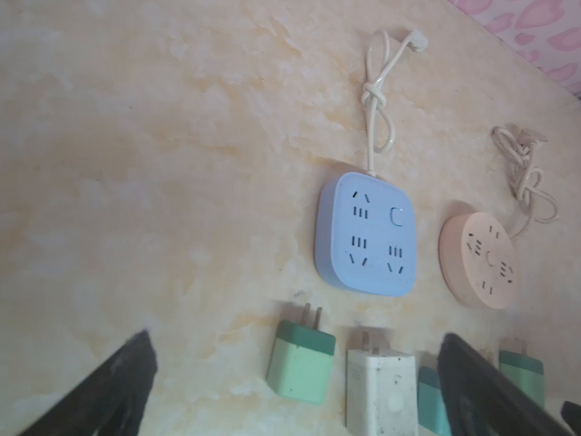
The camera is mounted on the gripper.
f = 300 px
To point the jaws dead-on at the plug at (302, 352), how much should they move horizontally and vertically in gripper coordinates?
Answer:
0.009 metres to the right / 0.111 metres down
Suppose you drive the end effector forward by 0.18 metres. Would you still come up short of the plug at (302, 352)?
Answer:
nope
